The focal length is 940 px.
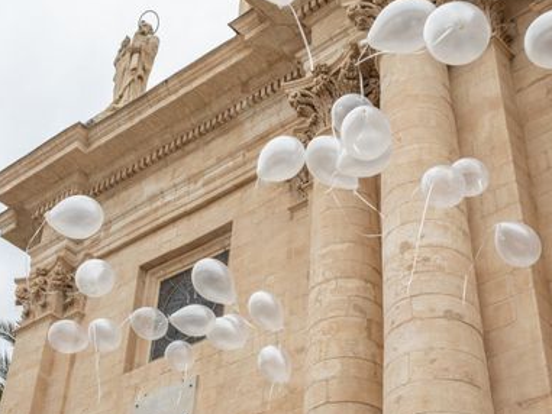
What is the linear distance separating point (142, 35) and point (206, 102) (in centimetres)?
434

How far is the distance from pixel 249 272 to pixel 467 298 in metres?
4.75

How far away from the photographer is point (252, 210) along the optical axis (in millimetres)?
13254

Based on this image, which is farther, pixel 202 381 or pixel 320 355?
pixel 202 381

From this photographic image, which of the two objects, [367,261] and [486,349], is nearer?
[486,349]

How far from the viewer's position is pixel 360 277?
32.0 feet

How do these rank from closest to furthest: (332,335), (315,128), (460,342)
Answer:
(460,342), (332,335), (315,128)

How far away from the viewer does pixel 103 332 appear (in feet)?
36.6

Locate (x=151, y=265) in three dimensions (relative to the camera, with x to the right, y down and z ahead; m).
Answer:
(-1.92, 0.90, 14.46)

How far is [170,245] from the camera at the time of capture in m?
14.3

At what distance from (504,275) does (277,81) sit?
633 centimetres

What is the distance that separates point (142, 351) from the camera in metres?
13.5

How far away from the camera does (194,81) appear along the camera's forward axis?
1465cm

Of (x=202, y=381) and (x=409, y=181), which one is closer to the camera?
(x=409, y=181)

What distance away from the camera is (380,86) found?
35.2 feet

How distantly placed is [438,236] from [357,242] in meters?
1.67

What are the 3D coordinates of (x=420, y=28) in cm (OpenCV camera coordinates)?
(110, -136, 716)

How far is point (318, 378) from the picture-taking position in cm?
906

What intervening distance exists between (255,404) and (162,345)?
261cm

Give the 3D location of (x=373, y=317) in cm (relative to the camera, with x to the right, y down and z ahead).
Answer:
(98, 111, 954)

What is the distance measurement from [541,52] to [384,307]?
2.69 m

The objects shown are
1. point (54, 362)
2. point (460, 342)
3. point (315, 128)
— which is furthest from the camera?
point (54, 362)

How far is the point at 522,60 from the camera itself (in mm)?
10517
